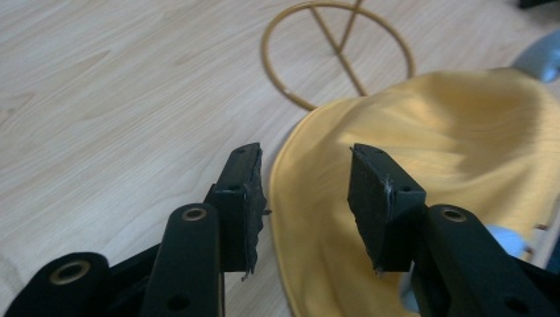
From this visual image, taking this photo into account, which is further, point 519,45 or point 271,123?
point 519,45

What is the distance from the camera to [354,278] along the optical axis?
14.5 cm

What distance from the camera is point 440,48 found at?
32.1 centimetres

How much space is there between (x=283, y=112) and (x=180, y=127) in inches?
3.59

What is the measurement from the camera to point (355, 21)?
12.84 inches

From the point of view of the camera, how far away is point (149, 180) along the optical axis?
0.731 feet

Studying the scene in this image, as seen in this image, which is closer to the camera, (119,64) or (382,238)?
(382,238)

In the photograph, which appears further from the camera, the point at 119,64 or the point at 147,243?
the point at 119,64

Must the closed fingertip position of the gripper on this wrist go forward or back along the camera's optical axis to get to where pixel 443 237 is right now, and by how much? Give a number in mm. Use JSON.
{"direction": "back", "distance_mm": 51}

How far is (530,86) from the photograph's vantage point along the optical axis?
0.128 metres

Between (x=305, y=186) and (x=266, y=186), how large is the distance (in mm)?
43

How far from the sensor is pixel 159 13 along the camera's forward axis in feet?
0.979

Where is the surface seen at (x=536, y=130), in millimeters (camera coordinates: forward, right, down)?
(120, 108, -12)

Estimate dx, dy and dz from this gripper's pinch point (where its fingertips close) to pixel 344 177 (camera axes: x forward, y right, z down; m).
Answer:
(0.049, 0.027, 0.003)

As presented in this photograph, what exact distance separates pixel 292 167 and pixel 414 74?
17.9 centimetres

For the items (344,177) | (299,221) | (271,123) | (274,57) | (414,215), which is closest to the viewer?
(414,215)

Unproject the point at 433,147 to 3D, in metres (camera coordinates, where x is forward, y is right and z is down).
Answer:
(0.151, 0.081, -0.006)

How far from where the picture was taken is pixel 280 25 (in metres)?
0.309

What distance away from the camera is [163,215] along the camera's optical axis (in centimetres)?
21.2

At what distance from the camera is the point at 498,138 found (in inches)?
5.23

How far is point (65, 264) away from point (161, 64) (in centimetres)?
25.1

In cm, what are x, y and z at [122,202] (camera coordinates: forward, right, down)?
(21.3, -11.8, 3.3)

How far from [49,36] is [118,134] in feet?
0.435

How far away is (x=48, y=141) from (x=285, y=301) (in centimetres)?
22.2

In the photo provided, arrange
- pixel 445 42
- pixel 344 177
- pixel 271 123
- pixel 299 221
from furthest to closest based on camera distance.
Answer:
pixel 445 42 → pixel 271 123 → pixel 299 221 → pixel 344 177

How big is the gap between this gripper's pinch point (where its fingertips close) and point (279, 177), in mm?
105

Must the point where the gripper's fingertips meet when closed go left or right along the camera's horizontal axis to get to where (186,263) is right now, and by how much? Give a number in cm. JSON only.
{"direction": "left", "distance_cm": 2.8}
